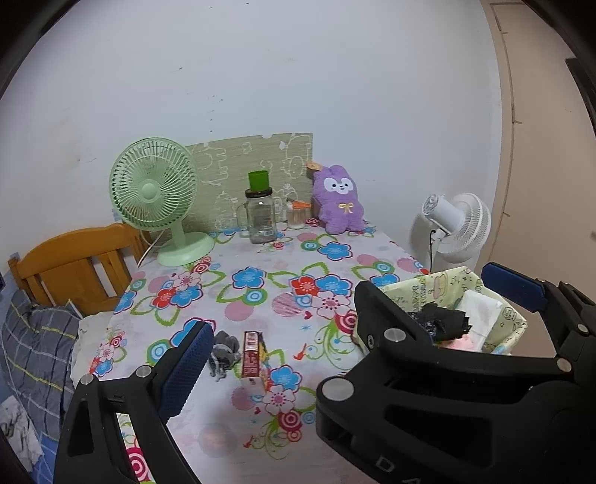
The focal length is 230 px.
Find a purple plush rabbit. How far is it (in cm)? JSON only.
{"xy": [339, 205], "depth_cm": 62.8}
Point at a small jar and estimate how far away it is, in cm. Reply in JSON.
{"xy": [297, 216], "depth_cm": 67.0}
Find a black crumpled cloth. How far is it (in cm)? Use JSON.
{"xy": [443, 319], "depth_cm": 23.9}
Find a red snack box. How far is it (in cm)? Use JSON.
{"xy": [251, 353], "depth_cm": 25.5}
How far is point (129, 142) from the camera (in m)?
0.48
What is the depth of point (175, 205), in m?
0.44
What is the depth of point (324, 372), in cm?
28.2
